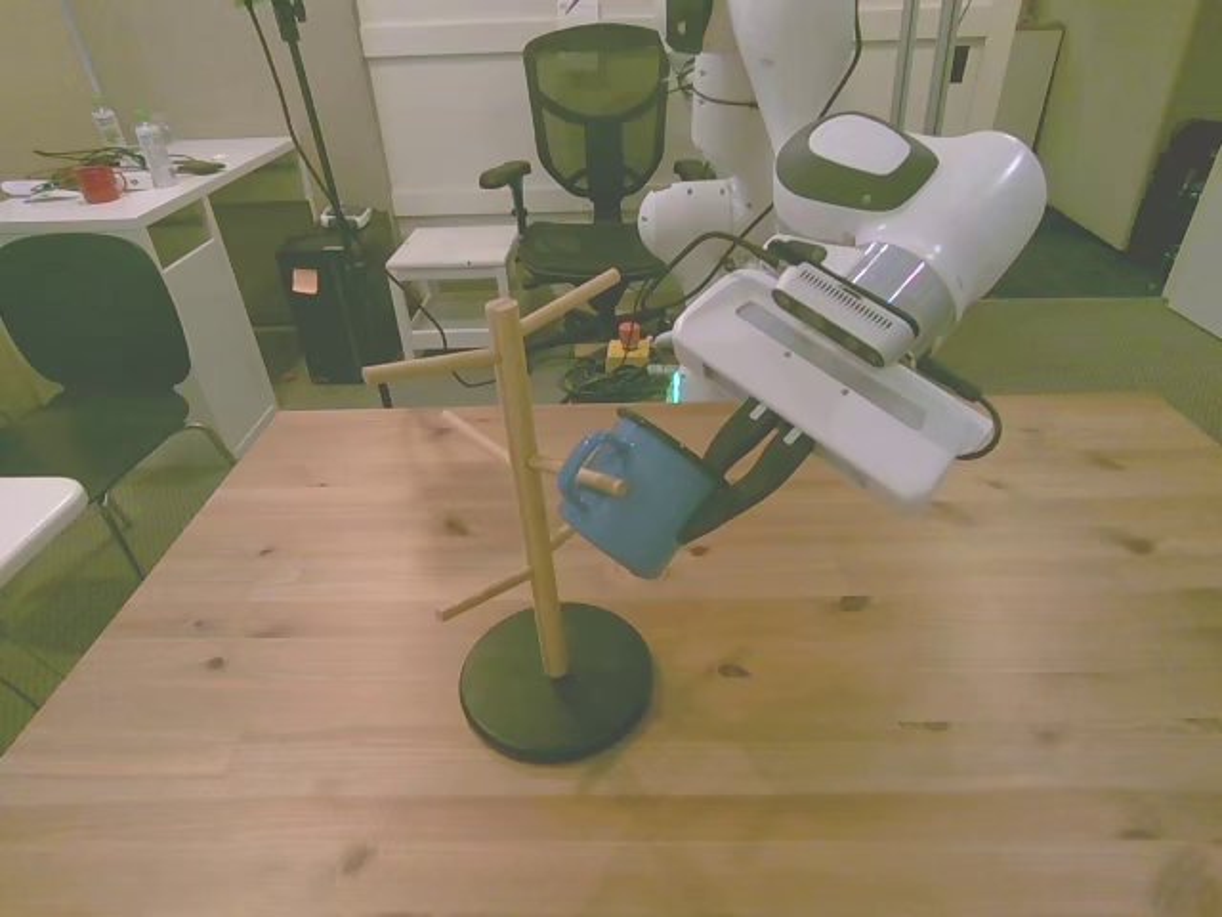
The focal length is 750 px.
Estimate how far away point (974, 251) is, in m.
0.475
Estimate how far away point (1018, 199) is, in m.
0.481
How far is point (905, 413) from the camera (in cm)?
45.5
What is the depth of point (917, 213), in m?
0.486
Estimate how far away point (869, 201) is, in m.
0.493
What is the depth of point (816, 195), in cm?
51.2
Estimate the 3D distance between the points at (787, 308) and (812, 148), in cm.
11.8
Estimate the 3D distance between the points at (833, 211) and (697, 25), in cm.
39.5
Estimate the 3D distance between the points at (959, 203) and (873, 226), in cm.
5.3
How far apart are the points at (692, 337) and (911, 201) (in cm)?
16.7
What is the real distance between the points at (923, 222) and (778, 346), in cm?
12.1
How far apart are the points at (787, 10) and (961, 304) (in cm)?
31.8
